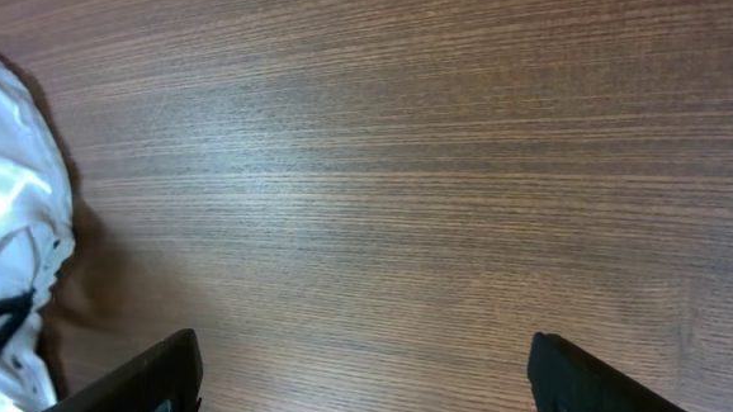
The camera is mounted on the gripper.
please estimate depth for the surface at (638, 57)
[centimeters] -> 17.3
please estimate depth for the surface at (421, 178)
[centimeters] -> 21.1
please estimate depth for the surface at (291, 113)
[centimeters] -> 23.3
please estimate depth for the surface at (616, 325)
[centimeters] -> 18.5
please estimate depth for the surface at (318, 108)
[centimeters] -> 22.7
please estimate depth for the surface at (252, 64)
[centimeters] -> 23.9
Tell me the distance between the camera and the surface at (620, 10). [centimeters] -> 17.4
